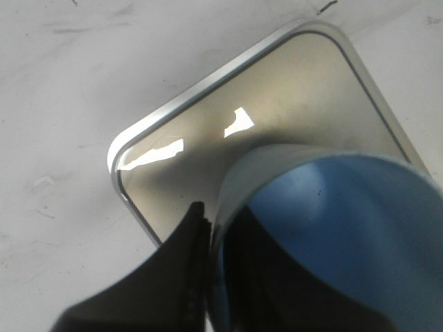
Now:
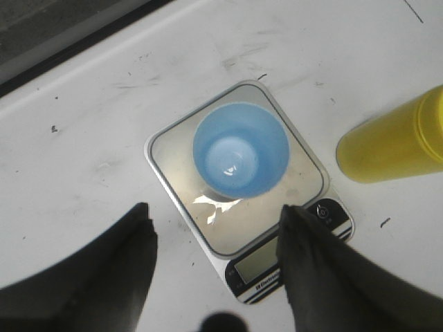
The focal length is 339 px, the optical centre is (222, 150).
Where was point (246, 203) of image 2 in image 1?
hidden
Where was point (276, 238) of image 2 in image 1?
hidden
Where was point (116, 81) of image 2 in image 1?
[50, 19]
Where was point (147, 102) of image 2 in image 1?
[113, 62]
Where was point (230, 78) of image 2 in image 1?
[267, 10]
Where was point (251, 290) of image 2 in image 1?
out of view
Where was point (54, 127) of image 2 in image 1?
out of view
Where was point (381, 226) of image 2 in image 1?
out of view
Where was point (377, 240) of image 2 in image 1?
out of view
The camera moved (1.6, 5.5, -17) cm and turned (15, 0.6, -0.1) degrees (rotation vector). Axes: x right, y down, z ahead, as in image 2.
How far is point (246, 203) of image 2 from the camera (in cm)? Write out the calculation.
Match in image 1: hidden, so can't triangulate
Depth ≈ 32.9 cm
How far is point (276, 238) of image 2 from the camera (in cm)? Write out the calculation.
Match in image 1: hidden, so can't triangulate
Depth ≈ 33.9 cm
